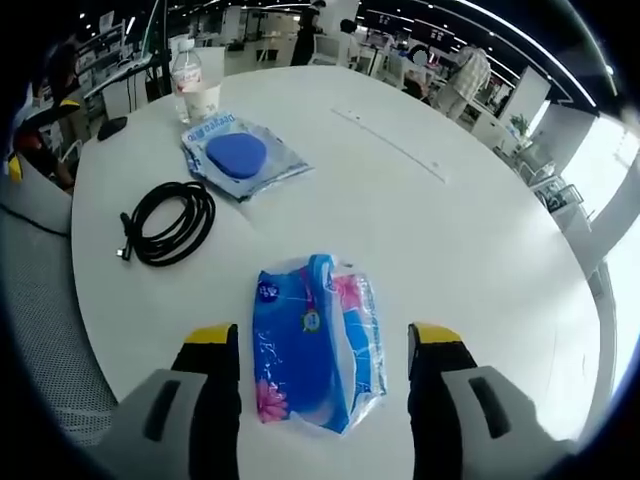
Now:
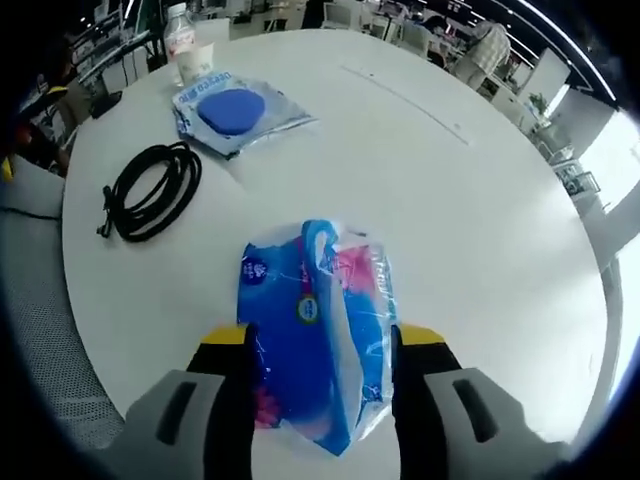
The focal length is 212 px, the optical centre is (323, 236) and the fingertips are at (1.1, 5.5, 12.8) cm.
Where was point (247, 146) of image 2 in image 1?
[257, 193]
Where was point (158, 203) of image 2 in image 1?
[177, 236]
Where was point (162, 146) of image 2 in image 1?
[177, 183]
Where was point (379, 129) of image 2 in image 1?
[365, 174]
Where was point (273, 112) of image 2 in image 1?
[274, 159]
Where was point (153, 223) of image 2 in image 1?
[174, 253]
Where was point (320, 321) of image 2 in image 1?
[323, 330]
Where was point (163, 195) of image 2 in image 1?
[182, 229]
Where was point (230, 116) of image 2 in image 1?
[237, 160]
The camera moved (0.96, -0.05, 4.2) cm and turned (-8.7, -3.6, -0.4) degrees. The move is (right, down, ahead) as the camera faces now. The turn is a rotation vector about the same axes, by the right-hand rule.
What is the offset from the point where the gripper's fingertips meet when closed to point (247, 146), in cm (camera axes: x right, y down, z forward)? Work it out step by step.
Same point in image 1: (257, 193)
Lens distortion: too large to triangulate
Depth by eye ≈ 15.7 cm
Right of the camera ≈ -6.3 cm
Down from the camera ≈ -7.4 cm
From the fingertips = (right, down, depth) − fingertips = (-6.3, -7.4, 15.7) − (1.1, 5.5, 12.8) = (-7.4, -12.9, 2.9) cm
Between the fingers? no
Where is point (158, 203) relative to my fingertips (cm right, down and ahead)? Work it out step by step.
Same point in image 1: (177, 236)
Lens distortion: too large to triangulate
Depth by eye ≈ 14.2 cm
Right of the camera ≈ -14.3 cm
Down from the camera ≈ -2.8 cm
From the fingertips = (right, down, depth) − fingertips = (-14.3, -2.8, 14.2) − (1.1, 5.5, 12.8) = (-15.4, -8.3, 1.4) cm
Between the fingers? no
